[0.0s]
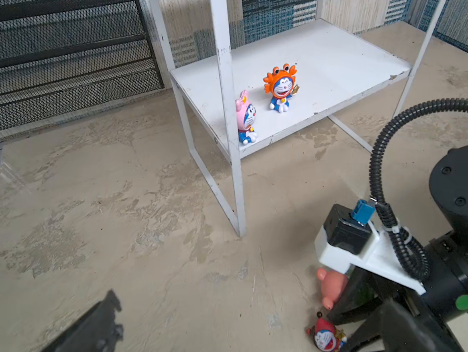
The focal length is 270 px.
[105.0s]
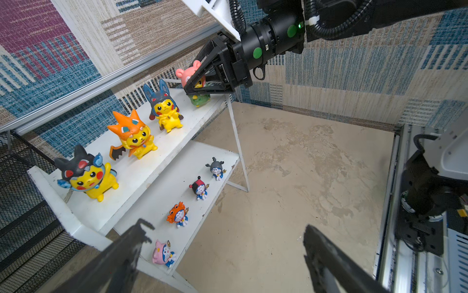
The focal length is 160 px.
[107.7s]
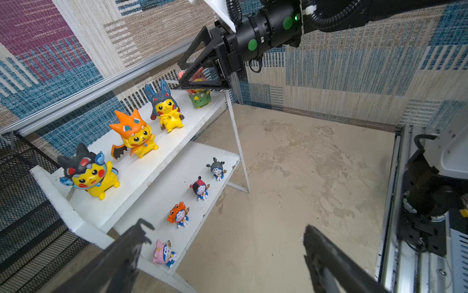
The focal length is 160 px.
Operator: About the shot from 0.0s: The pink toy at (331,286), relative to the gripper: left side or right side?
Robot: Looks like right.
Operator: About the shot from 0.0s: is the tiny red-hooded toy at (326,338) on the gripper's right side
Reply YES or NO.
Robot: YES
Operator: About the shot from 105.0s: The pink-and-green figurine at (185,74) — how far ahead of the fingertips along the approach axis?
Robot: Looks like 22.2 cm.
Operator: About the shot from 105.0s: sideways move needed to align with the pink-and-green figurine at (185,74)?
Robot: Roughly 5.9 cm to the left for the pink-and-green figurine at (185,74).
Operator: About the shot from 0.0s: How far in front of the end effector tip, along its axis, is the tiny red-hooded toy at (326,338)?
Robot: It's 12.4 cm.
